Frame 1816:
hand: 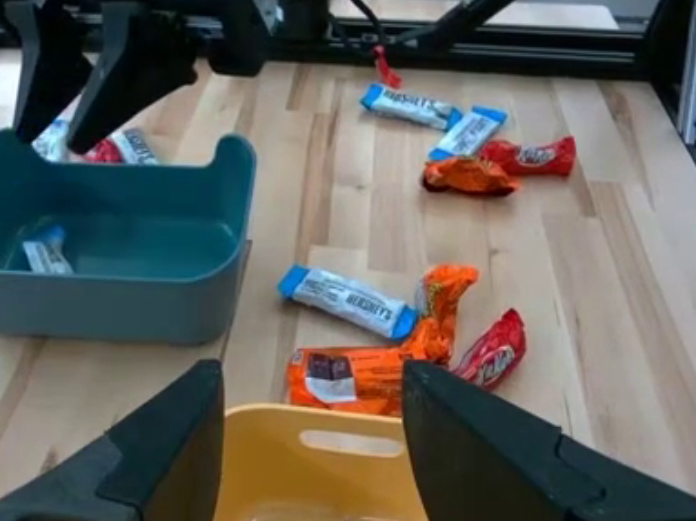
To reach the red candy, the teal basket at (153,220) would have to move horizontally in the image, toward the right.
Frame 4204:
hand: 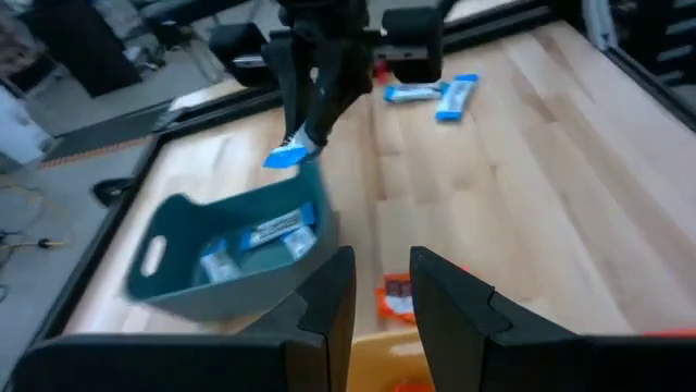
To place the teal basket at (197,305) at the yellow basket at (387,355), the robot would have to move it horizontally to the right in the image.
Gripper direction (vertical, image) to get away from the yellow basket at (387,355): up.
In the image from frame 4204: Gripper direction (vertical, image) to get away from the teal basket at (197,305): up.
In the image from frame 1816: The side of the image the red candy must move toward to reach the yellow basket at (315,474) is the left.
